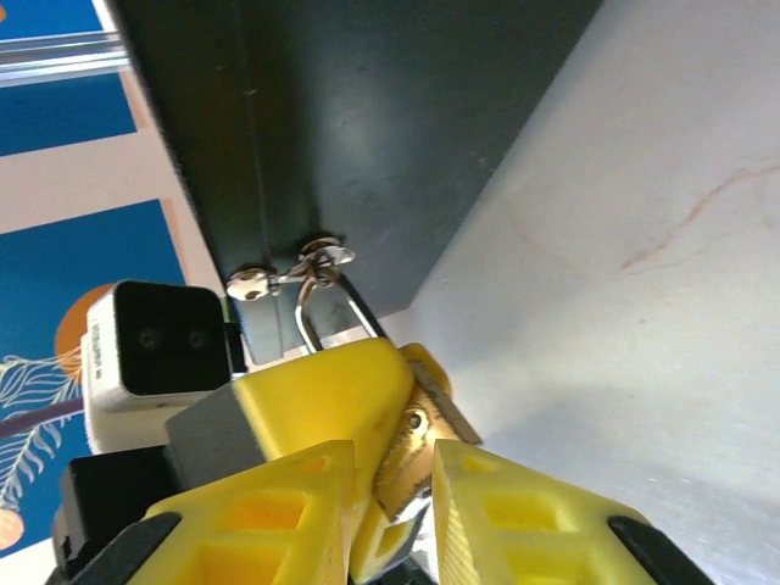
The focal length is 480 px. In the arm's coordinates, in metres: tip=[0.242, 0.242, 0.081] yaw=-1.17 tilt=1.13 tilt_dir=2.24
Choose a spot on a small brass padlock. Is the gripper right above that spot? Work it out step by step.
Small brass padlock: pixel (429, 429)
Going straight down, the gripper lands at: (653, 349)
Offset right in the picture ≈ -0.007 m
Offset up in the picture ≈ -0.006 m
Picture right, in the arm's axes = (cos(yaw), sin(yaw)) = (cos(-1.17), sin(-1.17)) = (0.390, -0.921)
Picture up, in the arm's axes = (-sin(yaw), cos(yaw)) = (0.921, 0.390)
Move = offset right × picture right + offset up × picture up = -0.007 × (0.390, -0.921) + (-0.006) × (0.921, 0.390) = (-0.008, 0.004) m
Target = tip + move = (0.242, 0.242) + (-0.008, 0.004) = (0.234, 0.246) m
Length of the move = √((-0.008)² + 0.004²) = 0.009 m
Lined up (within 0.02 m)? 0.009 < 0.02, so yes
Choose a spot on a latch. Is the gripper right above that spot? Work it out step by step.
Latch: pixel (293, 271)
Going straight down, the gripper lands at: (653, 349)
Offset right in the picture ≈ -0.073 m
Offset up in the picture ≈ -0.004 m
Picture right, in the arm's axes = (cos(yaw), sin(yaw)) = (cos(-1.17), sin(-1.17)) = (0.390, -0.921)
Picture up, in the arm's axes = (-sin(yaw), cos(yaw)) = (0.921, 0.390)
Move = offset right × picture right + offset up × picture up = -0.073 × (0.390, -0.921) + (-0.004) × (0.921, 0.390) = (-0.032, 0.066) m
Target = tip + move = (0.242, 0.242) + (-0.032, 0.066) = (0.210, 0.308) m
Length of the move = √((-0.032)² + 0.066²) = 0.073 m
Lined up (within 0.02 m)? 0.073 ≥ 0.02, so no
